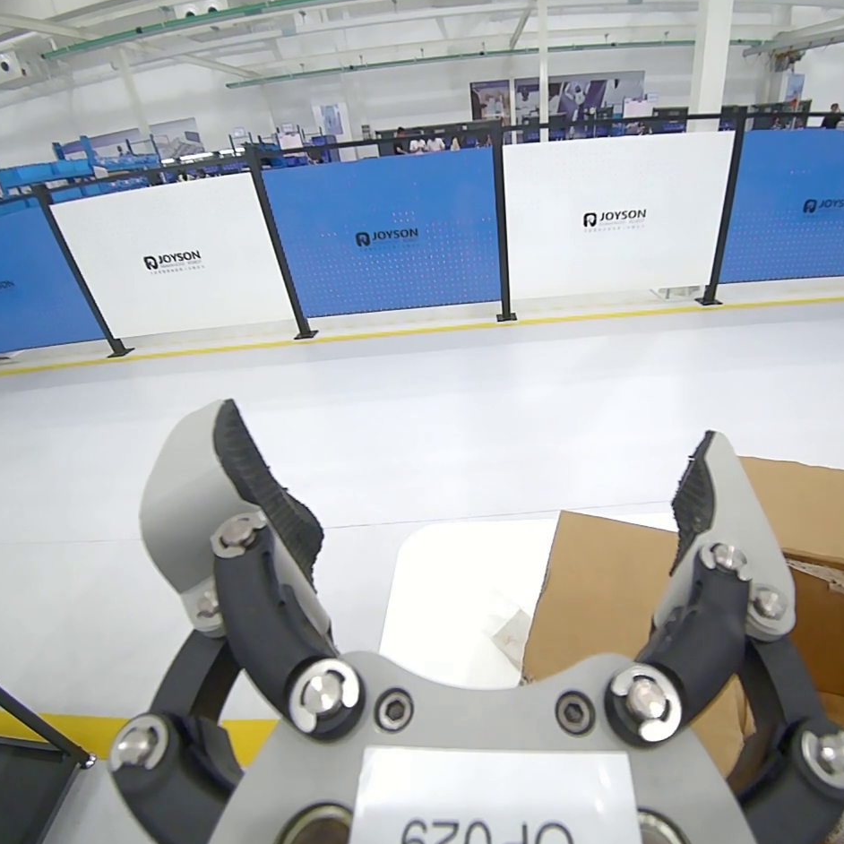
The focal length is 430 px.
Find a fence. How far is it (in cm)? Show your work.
Pixel: (494, 220)
Edge pixels: (488, 126), (503, 320)
Apparent size = sqrt((503 - 488)^2 + (320 - 126)^2) = 195 px
Real size ≈ 112.3 cm
Distance from the camera = focal length * real size / apparent size = 430 * 112.3 / 195 = 247.6 cm
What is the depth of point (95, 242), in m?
2.524
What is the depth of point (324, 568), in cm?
128.3
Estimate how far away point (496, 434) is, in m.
1.796
